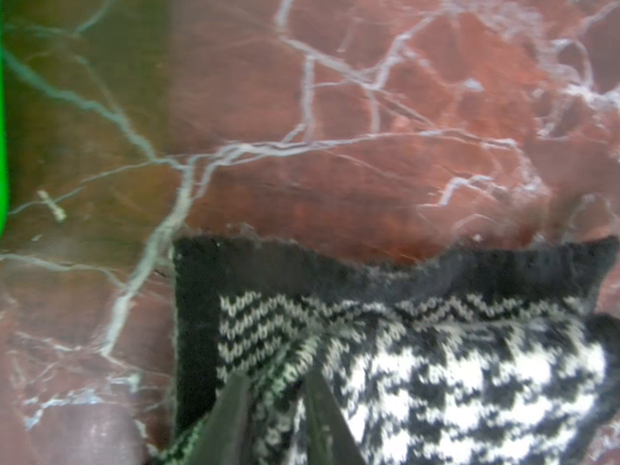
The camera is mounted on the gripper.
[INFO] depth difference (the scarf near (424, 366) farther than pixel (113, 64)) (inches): 1.4
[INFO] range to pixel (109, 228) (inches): 4.1
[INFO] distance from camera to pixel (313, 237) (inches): 5.0
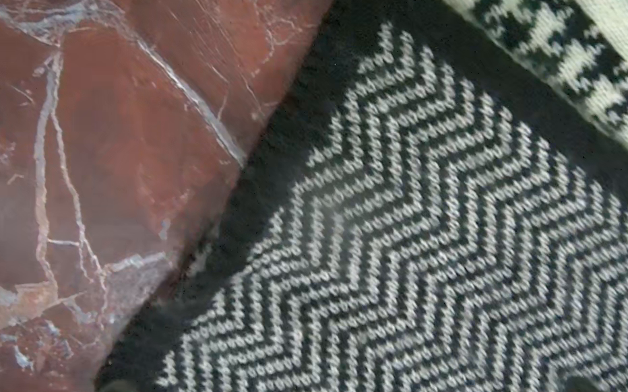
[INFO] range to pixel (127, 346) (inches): 8.0
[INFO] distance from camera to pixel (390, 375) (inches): 8.0
